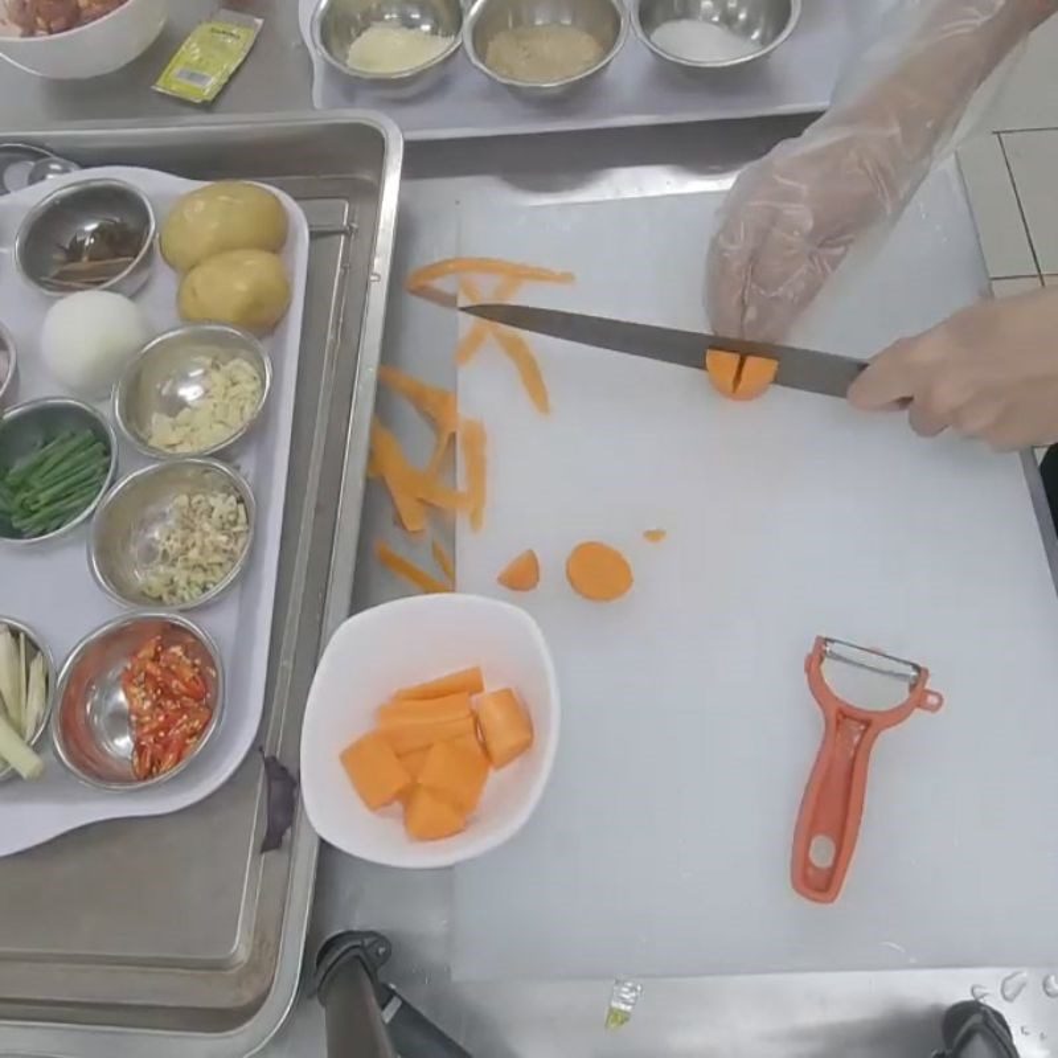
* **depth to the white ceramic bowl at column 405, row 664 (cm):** 83
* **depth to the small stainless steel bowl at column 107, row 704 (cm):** 89
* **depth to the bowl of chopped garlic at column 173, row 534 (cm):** 92
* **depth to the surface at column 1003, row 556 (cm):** 90
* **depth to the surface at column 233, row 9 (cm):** 113
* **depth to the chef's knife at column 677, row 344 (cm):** 92
